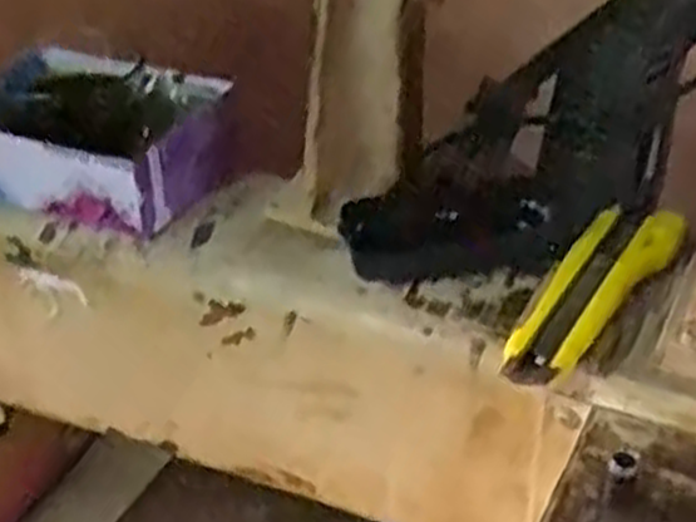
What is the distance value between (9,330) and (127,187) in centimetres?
16.3

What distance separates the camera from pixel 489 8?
1135 mm

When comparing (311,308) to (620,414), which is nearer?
(620,414)

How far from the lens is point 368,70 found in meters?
0.49

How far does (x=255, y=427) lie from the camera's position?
1.787ft

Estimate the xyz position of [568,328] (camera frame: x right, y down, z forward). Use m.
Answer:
(0.093, 0.028, 0.427)

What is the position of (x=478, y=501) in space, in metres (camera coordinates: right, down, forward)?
(0.063, 0.117, 0.492)

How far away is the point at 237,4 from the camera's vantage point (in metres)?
1.12

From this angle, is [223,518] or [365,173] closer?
[365,173]

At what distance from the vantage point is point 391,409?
48.7cm

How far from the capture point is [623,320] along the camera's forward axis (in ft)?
1.48

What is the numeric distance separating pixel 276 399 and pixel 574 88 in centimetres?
28.0

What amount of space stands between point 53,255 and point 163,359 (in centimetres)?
8.1

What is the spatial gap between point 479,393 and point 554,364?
2.11 inches

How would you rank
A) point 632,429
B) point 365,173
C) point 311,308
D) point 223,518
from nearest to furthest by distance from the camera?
point 632,429 < point 311,308 < point 365,173 < point 223,518

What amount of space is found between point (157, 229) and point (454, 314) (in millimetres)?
162

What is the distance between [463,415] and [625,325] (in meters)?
0.08

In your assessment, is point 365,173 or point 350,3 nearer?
point 350,3

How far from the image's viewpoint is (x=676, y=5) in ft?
2.03

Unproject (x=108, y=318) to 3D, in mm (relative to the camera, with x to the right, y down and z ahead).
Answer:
(-129, 31, 538)

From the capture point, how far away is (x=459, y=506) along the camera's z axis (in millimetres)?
500

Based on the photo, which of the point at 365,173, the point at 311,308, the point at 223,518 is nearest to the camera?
the point at 311,308

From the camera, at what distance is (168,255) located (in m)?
0.50
